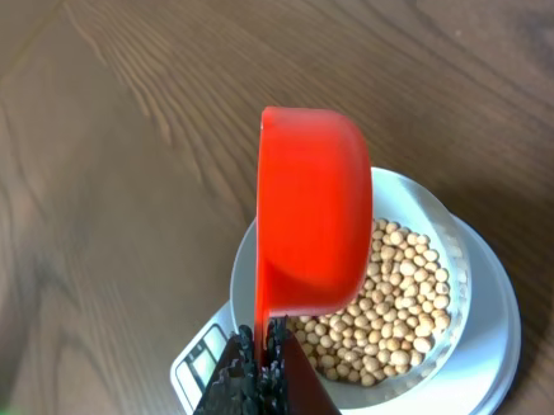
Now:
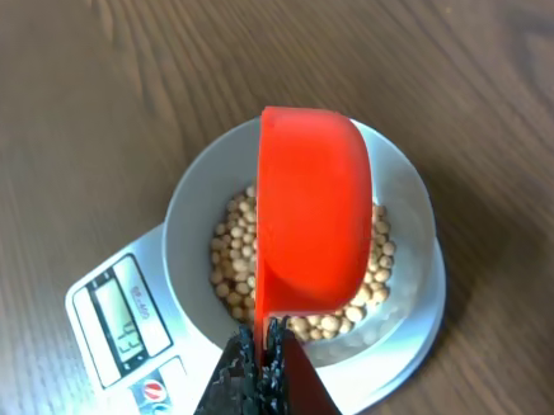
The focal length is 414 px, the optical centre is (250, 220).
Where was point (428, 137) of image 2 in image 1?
[467, 156]
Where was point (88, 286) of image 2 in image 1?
[186, 359]
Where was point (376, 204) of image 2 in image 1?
[419, 234]
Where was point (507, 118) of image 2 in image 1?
[544, 117]
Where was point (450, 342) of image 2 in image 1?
[541, 357]
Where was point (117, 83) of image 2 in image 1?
[181, 177]
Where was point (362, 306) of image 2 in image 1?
[429, 336]
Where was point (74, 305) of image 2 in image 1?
[177, 378]
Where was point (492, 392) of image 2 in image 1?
out of view
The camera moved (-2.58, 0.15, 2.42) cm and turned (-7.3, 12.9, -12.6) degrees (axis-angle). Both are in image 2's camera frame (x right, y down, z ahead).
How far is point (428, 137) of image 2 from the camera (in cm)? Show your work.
Same point in image 1: (467, 156)
Lens distortion: small
Without the rotation = (467, 156) rotated by (7.3, -12.9, 12.6) degrees = (376, 145)
Disparity in x = 376 - 428 = -52 px
Pixels from centre = 376 - 250 = 126 px
Depth = (focal length * move right - pixels from centre * move ahead) / disparity = (414 * (-2.58) - 126 * 2.42) / (-52) = (-1068.12 - 304.92) / (-52) = -1373.04 / (-52) = 26.4 cm
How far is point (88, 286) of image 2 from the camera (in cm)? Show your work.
Same point in image 1: (186, 359)
Lens distortion: small
Without the rotation = (186, 359) rotated by (7.3, -12.9, 12.6) degrees = (65, 282)
Disparity in x = 65 - 88 = -23 px
Pixels from centre = 65 - 250 = -185 px
Depth = (focal length * move right - pixels from centre * move ahead) / disparity = (414 * (-2.58) - (-185) * 2.42) / (-23) = (-1068.12 - (-447.7)) / (-23) = -620.42 / (-23) = 27.0 cm
